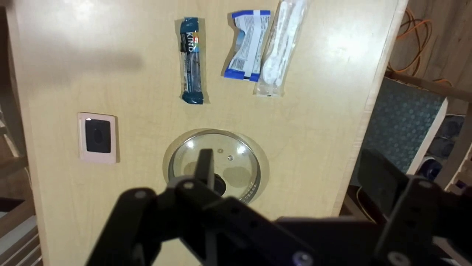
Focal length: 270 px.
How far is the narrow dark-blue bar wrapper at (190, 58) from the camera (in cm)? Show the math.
Actual span ≈ 16.4 cm
Edge pixels: (189, 17), (193, 104)
Span in the image = √((193 − 189)² + (104 − 17)²) = 87 px
Depth = focal length × actual span ÷ span in the image = 270 × 16.4 ÷ 87 = 50.9 cm
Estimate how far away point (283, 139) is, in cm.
60.7
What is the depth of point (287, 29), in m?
0.516
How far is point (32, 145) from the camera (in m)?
0.608
